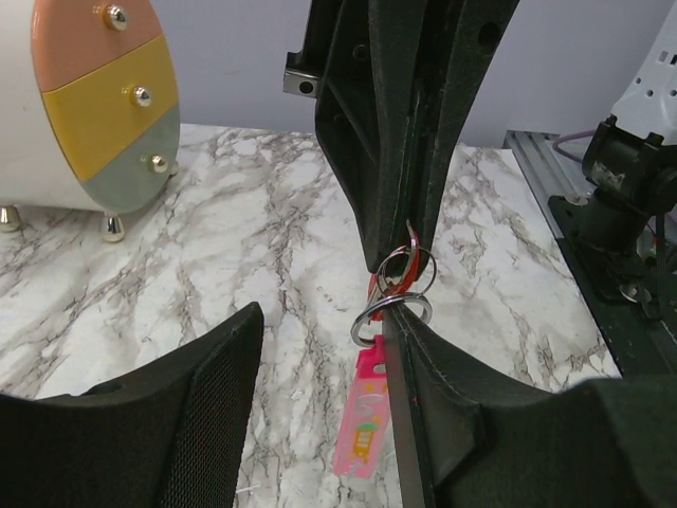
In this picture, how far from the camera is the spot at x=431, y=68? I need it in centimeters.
13.4

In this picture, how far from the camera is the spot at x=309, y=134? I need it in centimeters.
70.0

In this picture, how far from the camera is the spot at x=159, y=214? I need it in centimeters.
50.6

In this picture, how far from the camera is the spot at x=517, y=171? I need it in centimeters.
63.4

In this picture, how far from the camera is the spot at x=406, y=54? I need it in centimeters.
12.6

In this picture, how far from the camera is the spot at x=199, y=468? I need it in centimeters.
8.0

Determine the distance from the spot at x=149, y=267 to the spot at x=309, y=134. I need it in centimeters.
37.4

